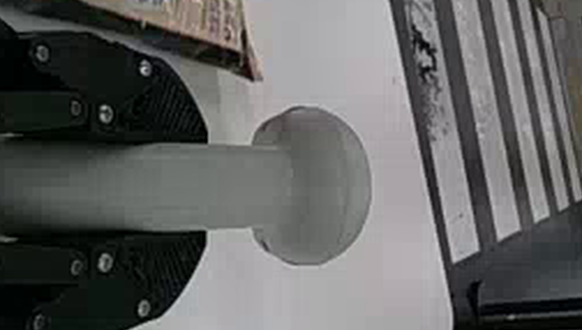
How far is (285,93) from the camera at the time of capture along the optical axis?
1.416 feet

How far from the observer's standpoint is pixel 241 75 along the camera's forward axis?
362mm

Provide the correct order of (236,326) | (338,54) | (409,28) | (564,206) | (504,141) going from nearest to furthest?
1. (236,326)
2. (338,54)
3. (409,28)
4. (504,141)
5. (564,206)

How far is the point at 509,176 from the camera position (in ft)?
11.030

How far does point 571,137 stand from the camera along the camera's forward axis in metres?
5.534

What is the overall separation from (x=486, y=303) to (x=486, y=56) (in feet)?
5.868

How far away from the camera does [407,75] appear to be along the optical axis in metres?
2.392

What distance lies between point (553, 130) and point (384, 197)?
5.021 metres

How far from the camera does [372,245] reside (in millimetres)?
491

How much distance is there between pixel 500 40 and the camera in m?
3.831

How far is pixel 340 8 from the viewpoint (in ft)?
1.745

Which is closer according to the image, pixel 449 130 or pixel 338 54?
pixel 338 54

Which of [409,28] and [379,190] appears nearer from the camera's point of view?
[379,190]

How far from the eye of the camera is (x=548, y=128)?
4.633 meters

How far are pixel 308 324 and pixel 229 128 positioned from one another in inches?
6.55

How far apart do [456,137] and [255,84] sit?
2506mm

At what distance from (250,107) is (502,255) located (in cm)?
295.4

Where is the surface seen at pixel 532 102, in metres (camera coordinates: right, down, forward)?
(2.184, -0.572, 4.305)

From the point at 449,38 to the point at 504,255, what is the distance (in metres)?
1.399

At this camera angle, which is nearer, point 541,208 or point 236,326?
point 236,326

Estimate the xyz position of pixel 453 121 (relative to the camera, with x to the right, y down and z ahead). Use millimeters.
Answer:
(920, -250, 2745)

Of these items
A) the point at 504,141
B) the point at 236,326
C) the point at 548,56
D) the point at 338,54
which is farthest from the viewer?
the point at 548,56

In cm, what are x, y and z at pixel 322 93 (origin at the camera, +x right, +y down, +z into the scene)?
(3.1, -6.7, 47.2)
